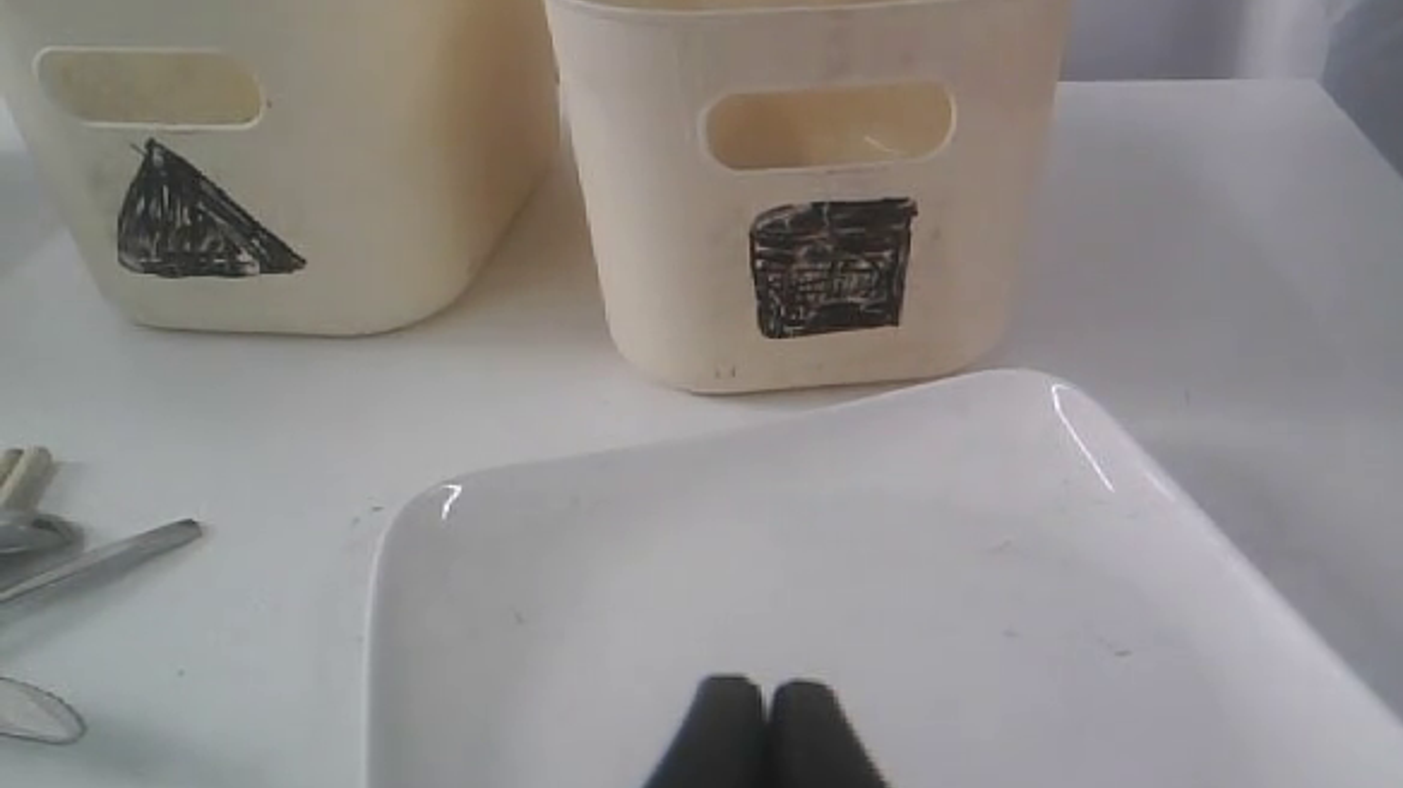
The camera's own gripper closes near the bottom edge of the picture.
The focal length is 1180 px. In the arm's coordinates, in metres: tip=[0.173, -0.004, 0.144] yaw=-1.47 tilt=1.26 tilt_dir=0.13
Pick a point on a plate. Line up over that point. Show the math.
Plate: pixel (1010, 616)
Going straight down, the gripper lands: below the picture
Gap right in the picture ≈ 0.065 m
Gap up in the picture ≈ 0.175 m
Picture right, in the arm's axes = (cos(yaw), sin(yaw)) = (cos(-1.47), sin(-1.47)) = (0.101, -0.995)
Picture up, in the arm's axes = (-sin(yaw), cos(yaw)) = (0.995, 0.101)
Move = gap right · picture right + gap up · picture up = 0.065 · (0.101, -0.995) + 0.175 · (0.995, 0.101) = (0.181, -0.047) m
Goal = tip + move = (0.173, -0.004) + (0.181, -0.047) = (0.354, -0.051) m
Length of the move = √(0.181² + (-0.047)²) = 0.187 m
Lined up before moving (within 0.02 m)? 0.187 ≥ 0.02, so no
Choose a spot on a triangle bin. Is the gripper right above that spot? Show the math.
Triangle bin: pixel (409, 178)
Going straight down, the gripper lands: below the picture
Gap right in the picture ≈ -0.147 m
Gap up in the picture ≈ 0.363 m
Picture right, in the arm's axes = (cos(yaw), sin(yaw)) = (cos(-1.47), sin(-1.47)) = (0.101, -0.995)
Picture up, in the arm's axes = (-sin(yaw), cos(yaw)) = (0.995, 0.101)
Move = gap right · picture right + gap up · picture up = -0.147 · (0.101, -0.995) + 0.363 · (0.995, 0.101) = (0.346, 0.183) m
Goal = tip + move = (0.173, -0.004) + (0.346, 0.183) = (0.519, 0.179) m
Length of the move = √(0.346² + 0.183²) = 0.391 m
Lined up (within 0.02 m)? 0.391 ≥ 0.02, so no
